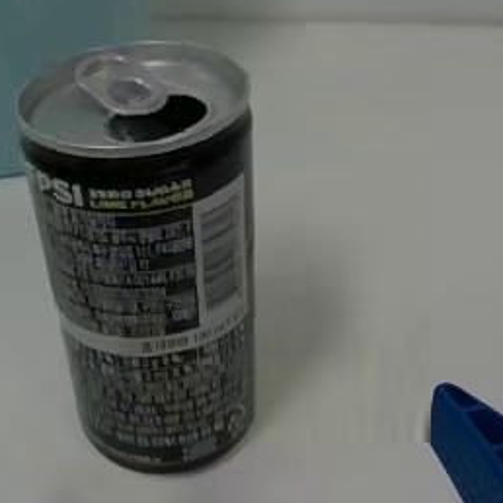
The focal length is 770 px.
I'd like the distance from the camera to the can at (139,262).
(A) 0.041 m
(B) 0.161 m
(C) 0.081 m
(B)
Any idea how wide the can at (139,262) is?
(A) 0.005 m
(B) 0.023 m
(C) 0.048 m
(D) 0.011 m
(C)
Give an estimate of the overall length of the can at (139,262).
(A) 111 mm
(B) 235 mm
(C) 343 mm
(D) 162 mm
(A)
